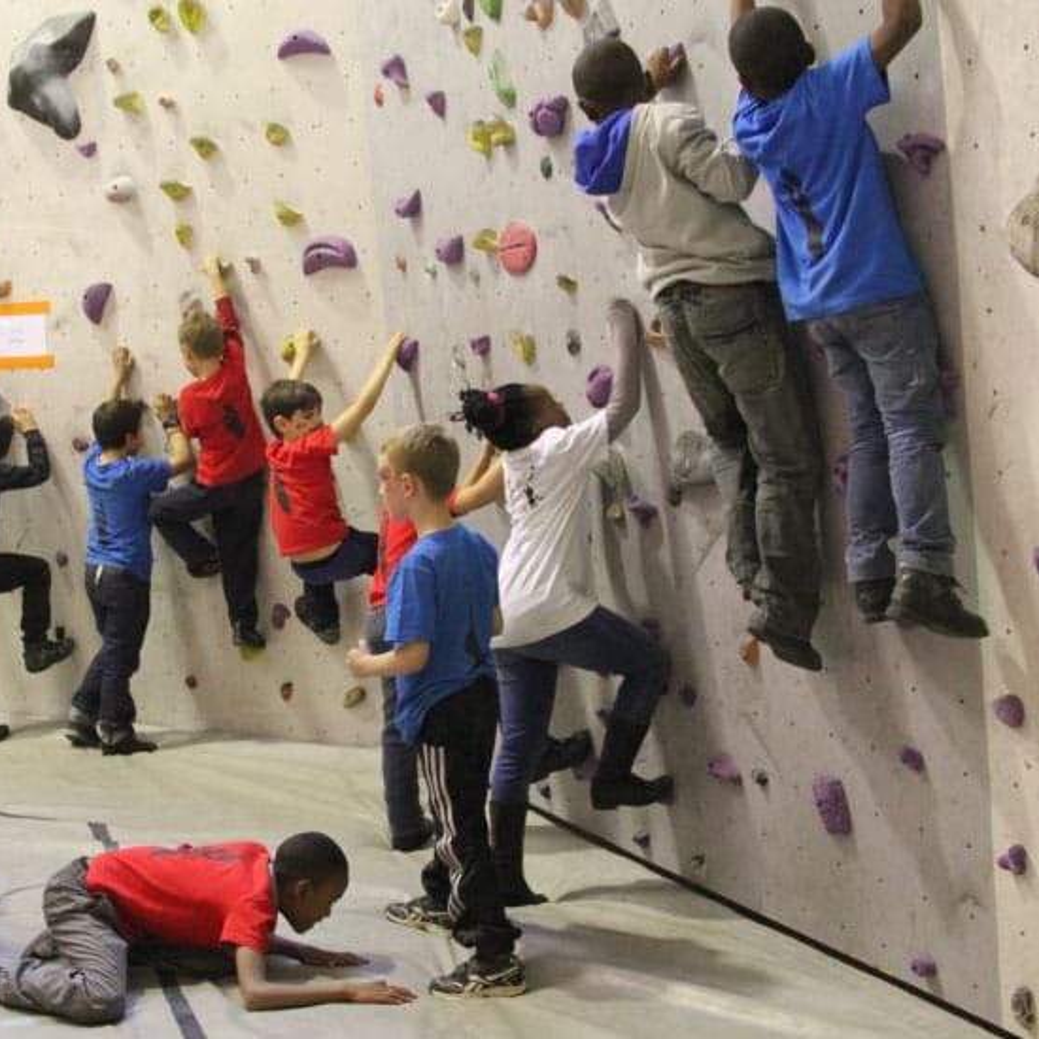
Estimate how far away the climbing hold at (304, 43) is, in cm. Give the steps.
Edges: (276, 53), (330, 46)
Physical size ~ 17.0 cm
Apparent size = sqrt((330 - 276)**2 + (53 - 46)**2) = 54 px
Focal length ~ 1670 px
Distance = focal length * physical size / apparent size = 1670 * 17.0 / 54 = 525.7 cm
